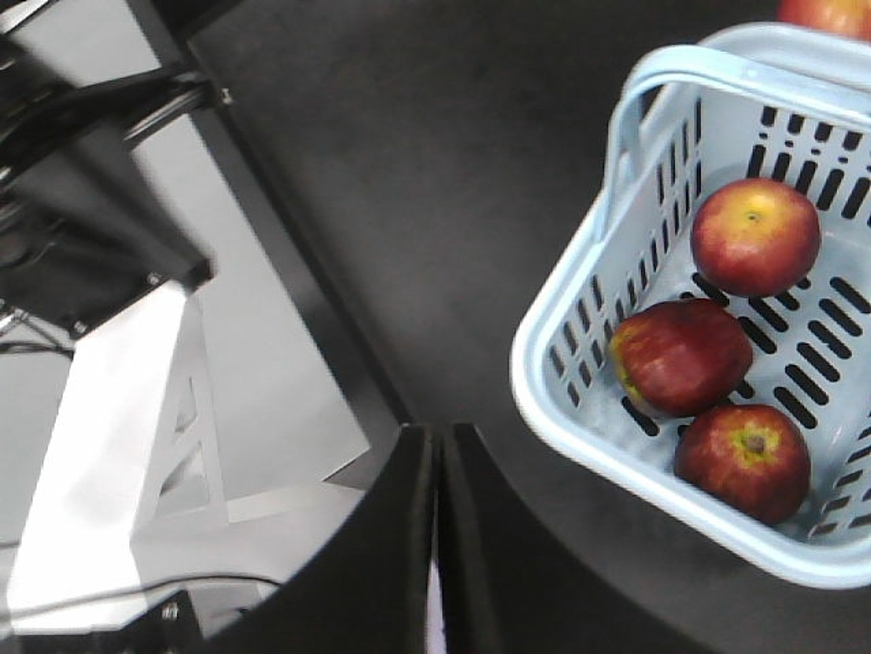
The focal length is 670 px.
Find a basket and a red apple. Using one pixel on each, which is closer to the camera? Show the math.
Basket: at (687, 149), depth ≈ 41.6 cm
Red apple: at (742, 455), depth ≈ 37.5 cm
Depths: 37.5 < 41.6
Closer: red apple
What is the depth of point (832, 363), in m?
0.455
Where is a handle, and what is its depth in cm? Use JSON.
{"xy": [687, 64], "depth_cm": 26.8}
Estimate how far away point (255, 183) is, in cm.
53.7
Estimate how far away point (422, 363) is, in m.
0.541
